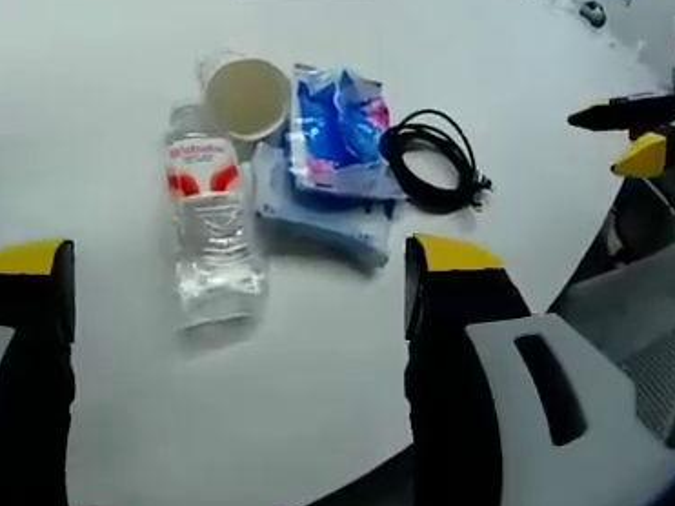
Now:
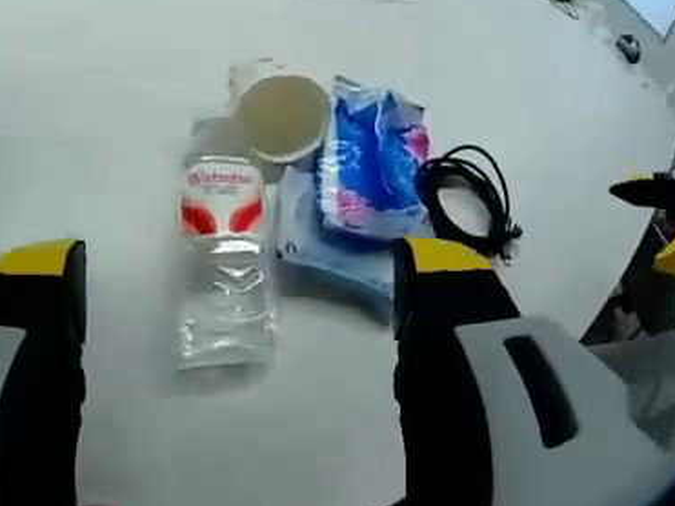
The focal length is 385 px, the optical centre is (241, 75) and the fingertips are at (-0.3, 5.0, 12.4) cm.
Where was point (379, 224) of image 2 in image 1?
[347, 181]
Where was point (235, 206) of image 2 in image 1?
[213, 170]
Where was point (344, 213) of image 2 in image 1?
[314, 176]
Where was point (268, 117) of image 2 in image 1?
[236, 103]
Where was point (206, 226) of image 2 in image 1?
[190, 189]
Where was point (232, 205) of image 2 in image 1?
[210, 169]
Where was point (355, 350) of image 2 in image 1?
[341, 300]
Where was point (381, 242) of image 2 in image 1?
[352, 200]
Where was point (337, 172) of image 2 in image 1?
[304, 142]
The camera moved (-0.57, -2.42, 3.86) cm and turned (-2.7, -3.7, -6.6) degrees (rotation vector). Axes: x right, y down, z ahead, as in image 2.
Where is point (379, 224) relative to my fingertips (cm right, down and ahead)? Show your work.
Match in image 1: (347, 181)
Lens distortion: too large to triangulate
Depth ≈ 23.5 cm
Right of the camera ≈ 9.4 cm
Down from the camera ≈ 10.1 cm
Offset = (right, down, depth) − fingertips = (9.4, 10.1, 23.5) − (-0.3, 5.0, 12.4) = (9.7, 5.1, 11.1) cm
Between the fingers? no
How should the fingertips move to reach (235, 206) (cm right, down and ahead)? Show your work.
Match in image 1: (213, 170)
Lens distortion: small
With the camera's turn undone = (213, 170) rotated by (2.7, 3.7, 6.6) degrees = (228, 148)
Shift in y = 148 − 206 = -58 px
Pixels from centre = 148 − 75 = 73 px
Depth = (focal length × move down − pixels from centre × move ahead) ÷ shift = (385 × (-2.42) − 73 × 3.86) ÷ (-58) = (-931.7 − 281.78) ÷ (-58) = -1213.48 ÷ (-58) = 20.9 cm
Right of the camera ≈ -0.3 cm
Down from the camera ≈ 7.4 cm
Offset = (right, down, depth) − fingertips = (-0.3, 7.4, 20.9) − (-0.3, 5.0, 12.4) = (0.0, 2.4, 8.5) cm
Between the fingers? no
